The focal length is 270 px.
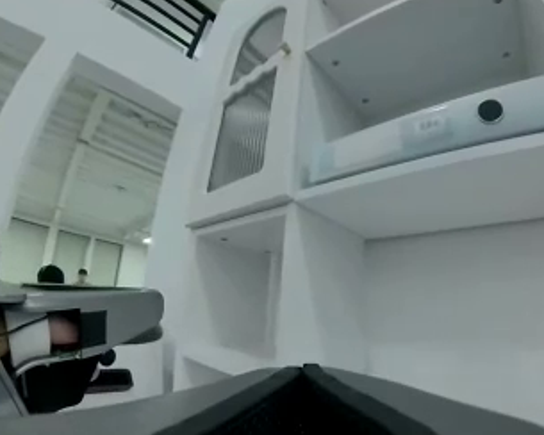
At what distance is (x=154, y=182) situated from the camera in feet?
10.86

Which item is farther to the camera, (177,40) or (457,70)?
(177,40)

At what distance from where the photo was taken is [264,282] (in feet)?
2.16

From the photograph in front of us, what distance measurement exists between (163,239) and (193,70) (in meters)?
1.34

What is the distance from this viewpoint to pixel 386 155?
11.37 inches

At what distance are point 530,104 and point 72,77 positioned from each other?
241.4 centimetres

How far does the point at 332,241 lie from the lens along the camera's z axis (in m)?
0.43

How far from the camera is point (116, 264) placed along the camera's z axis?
504.2 centimetres

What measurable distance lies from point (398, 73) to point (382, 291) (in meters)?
0.44

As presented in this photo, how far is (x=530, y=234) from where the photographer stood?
1.031 ft

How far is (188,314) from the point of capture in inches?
20.05

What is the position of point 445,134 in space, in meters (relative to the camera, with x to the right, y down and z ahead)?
(0.177, -0.089, 0.241)

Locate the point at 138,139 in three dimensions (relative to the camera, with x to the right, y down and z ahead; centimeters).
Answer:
(-132.8, -77.1, 253.9)

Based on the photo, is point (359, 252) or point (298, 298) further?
point (359, 252)

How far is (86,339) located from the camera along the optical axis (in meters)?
0.11

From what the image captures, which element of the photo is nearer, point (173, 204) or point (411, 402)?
point (411, 402)

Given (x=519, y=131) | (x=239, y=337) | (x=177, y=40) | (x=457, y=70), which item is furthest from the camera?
(x=177, y=40)

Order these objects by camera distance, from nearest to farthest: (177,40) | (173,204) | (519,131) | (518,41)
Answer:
(519,131) < (518,41) < (173,204) < (177,40)

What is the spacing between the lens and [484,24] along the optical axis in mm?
326

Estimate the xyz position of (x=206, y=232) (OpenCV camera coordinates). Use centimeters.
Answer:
(-13.1, 2.9, 53.2)

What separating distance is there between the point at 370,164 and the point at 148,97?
185.6 cm

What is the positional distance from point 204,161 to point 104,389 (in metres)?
0.68

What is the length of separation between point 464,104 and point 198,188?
0.50 meters
